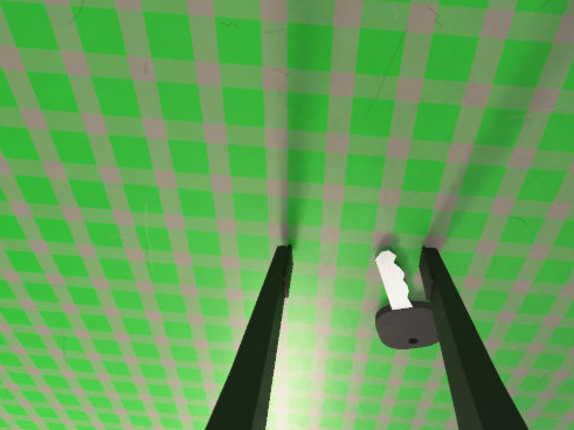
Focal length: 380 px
[INFO] fingertip offset to the key (cm): right: 1.9, down: 2.8 and back: 0.2
[INFO] left/right shift for pixel (149, 428) (cm): left: 11.5
[INFO] left or right from the fingertips to pixel (55, 327): left
[INFO] TCP to pixel (149, 428) along tool axis (cm): 0.9
